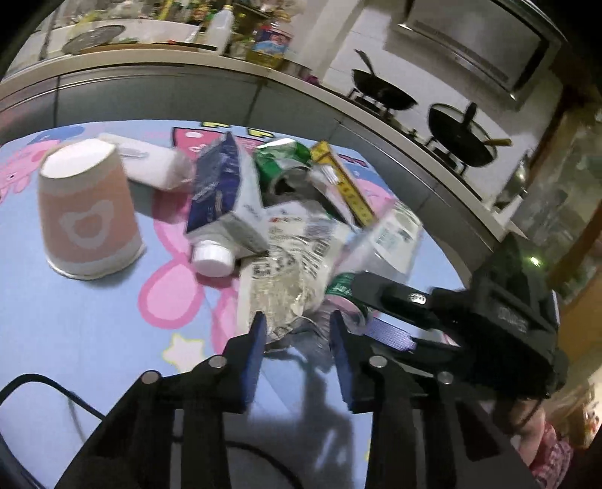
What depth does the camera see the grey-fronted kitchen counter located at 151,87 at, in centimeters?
41.2
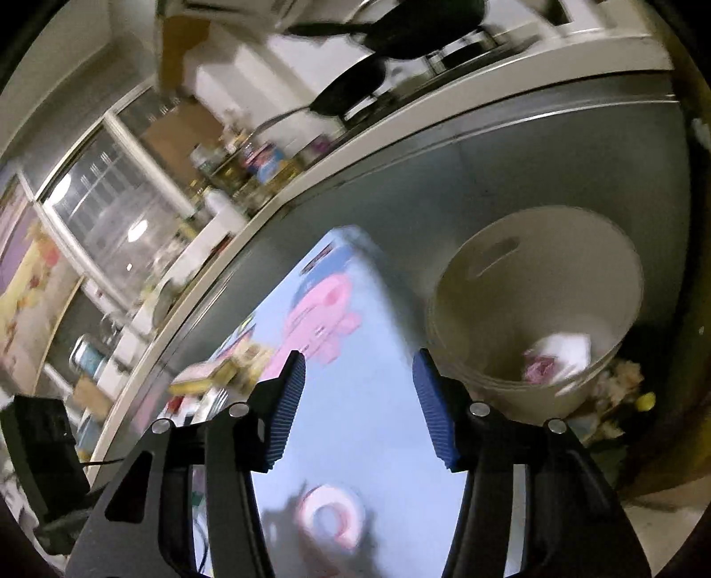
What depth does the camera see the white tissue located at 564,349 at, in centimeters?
27.9
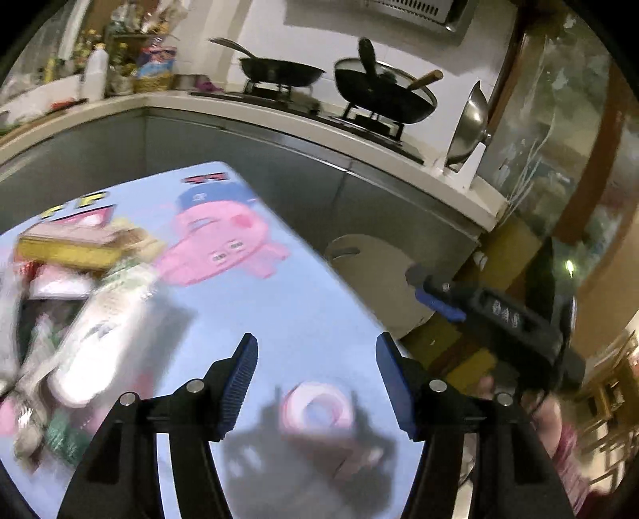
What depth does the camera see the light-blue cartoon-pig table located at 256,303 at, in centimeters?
25.0
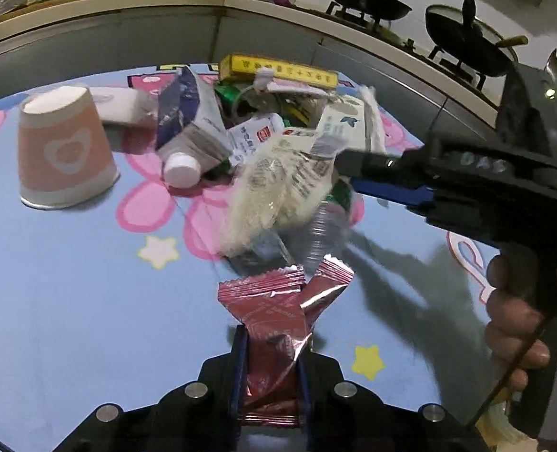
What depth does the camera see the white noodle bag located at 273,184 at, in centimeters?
18.7
